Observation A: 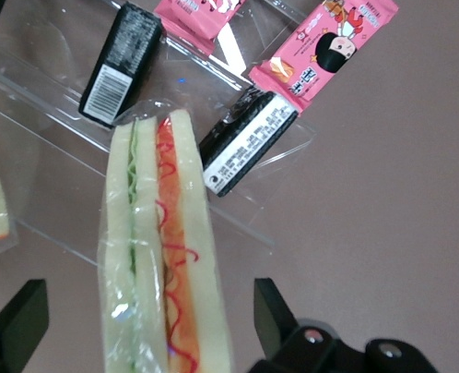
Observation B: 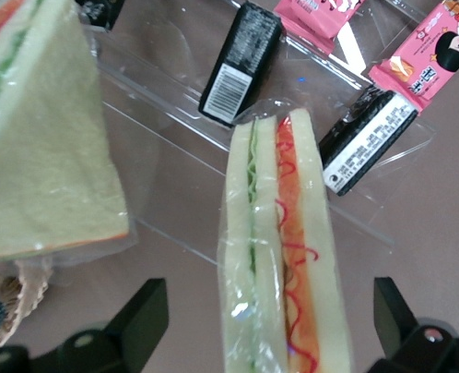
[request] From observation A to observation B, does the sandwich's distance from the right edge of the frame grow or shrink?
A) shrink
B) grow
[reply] A)
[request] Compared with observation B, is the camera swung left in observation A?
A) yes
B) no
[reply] B)
